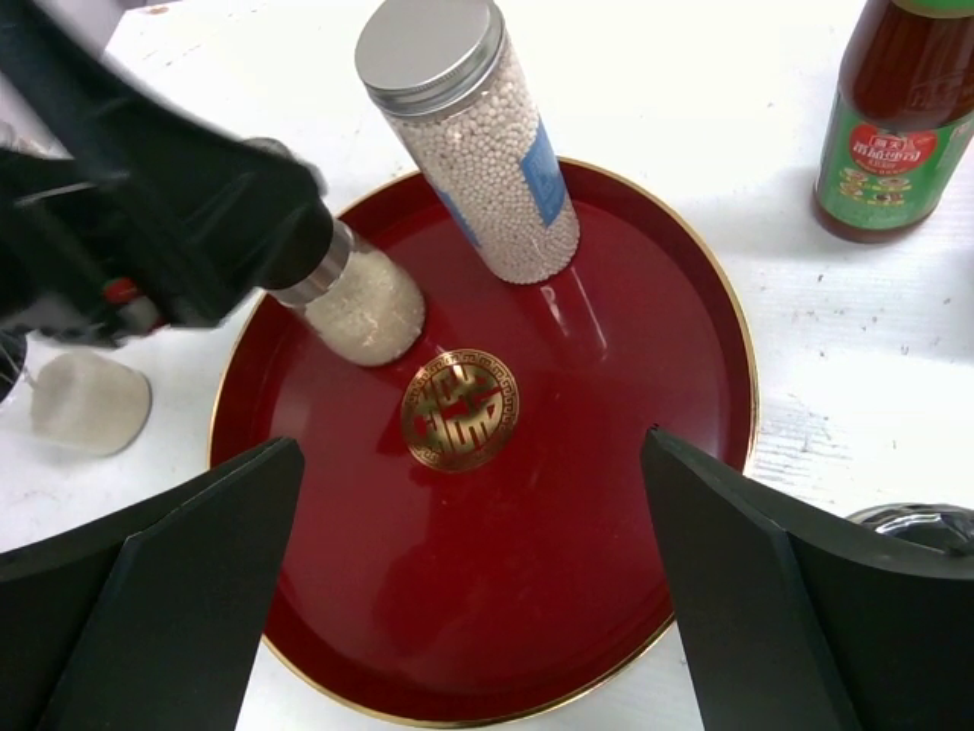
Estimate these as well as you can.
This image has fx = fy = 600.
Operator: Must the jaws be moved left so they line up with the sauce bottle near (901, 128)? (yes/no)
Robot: No
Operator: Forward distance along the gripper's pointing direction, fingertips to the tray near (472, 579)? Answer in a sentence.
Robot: Measured along the approach axis, the fingertips are short of the tray by 30 millimeters.
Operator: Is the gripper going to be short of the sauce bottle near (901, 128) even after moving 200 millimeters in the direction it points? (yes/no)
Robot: No
